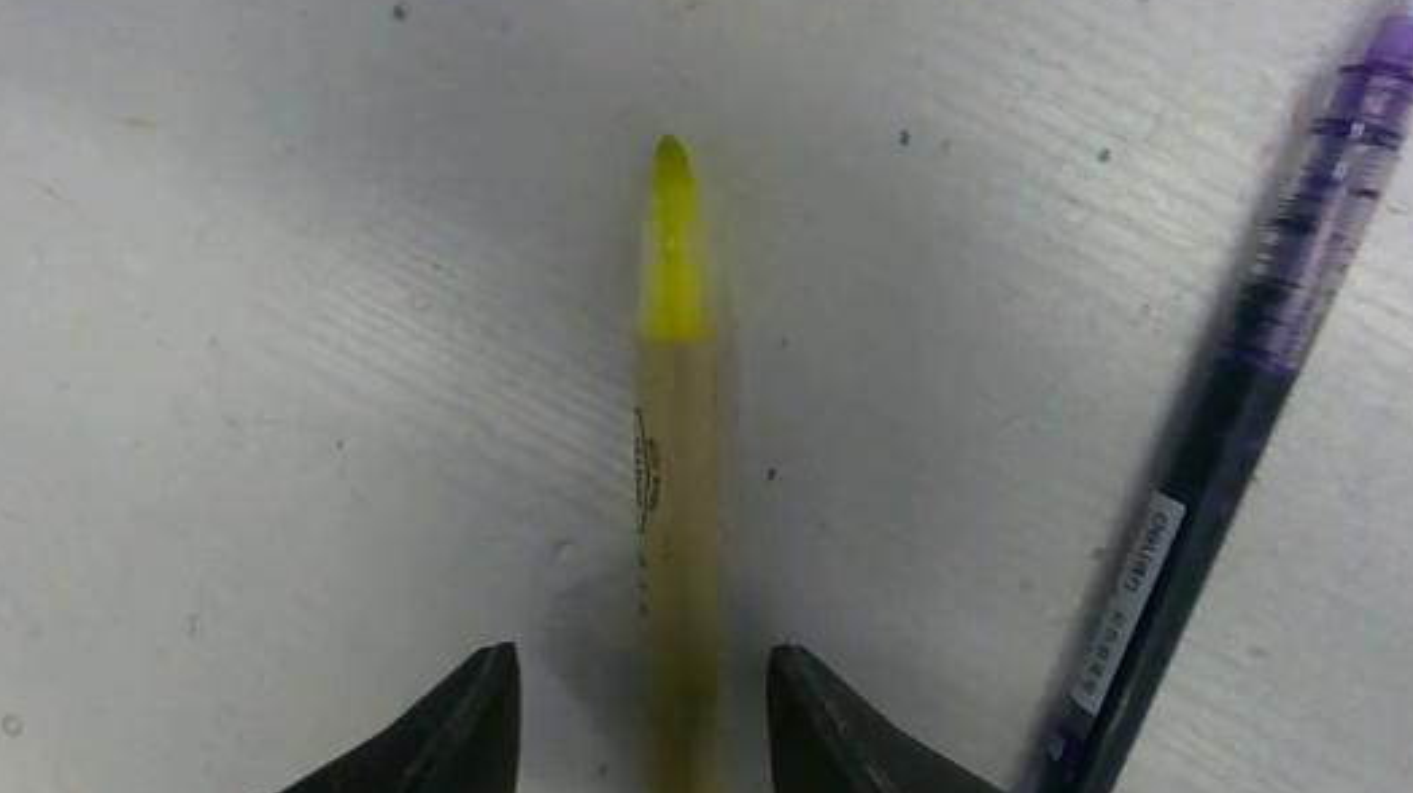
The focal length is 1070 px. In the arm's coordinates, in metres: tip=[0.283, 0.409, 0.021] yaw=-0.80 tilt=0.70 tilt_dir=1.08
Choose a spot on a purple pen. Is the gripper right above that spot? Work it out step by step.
Purple pen: at (1317, 230)
Spot straight below the gripper: (643, 624)
Gap right in the picture ≈ 0.079 m
Gap up in the picture ≈ 0.053 m
Picture right, in the arm's axes = (cos(yaw), sin(yaw)) = (cos(-0.80), sin(-0.80)) = (0.697, -0.717)
Picture up, in the arm's axes = (-sin(yaw), cos(yaw)) = (0.717, 0.697)
Move = gap right × picture right + gap up × picture up = 0.079 × (0.697, -0.717) + 0.053 × (0.717, 0.697) = (0.093, -0.020) m
Goal = tip + move = (0.283, 0.409) + (0.093, -0.020) = (0.376, 0.389) m
Length of the move = √(0.093² + (-0.020)²) = 0.095 m
Lined up (within 0.02 m)? 0.095 ≥ 0.02, so no
